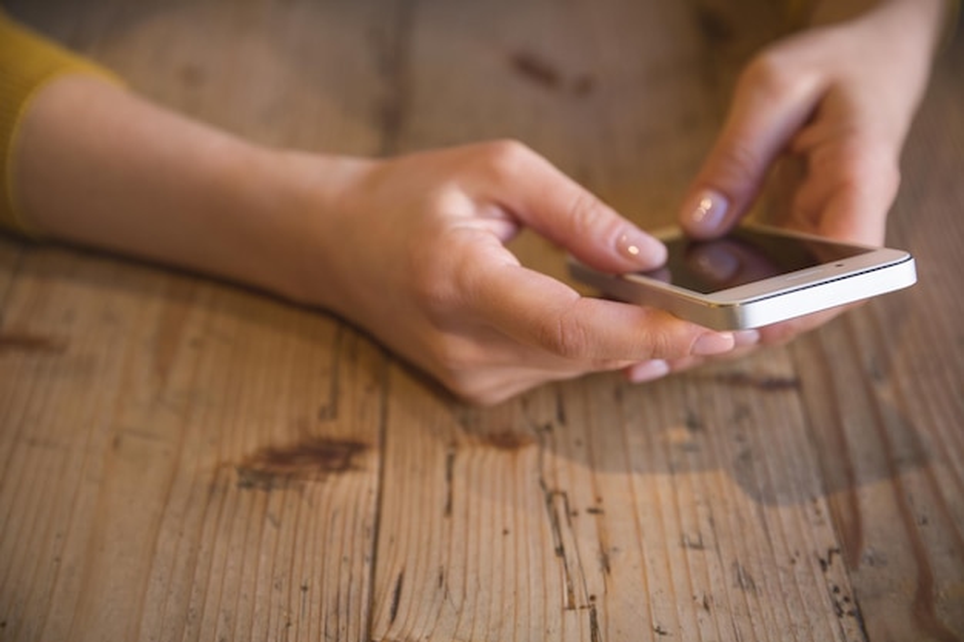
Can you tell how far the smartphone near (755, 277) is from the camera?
It's 0.398 m away.
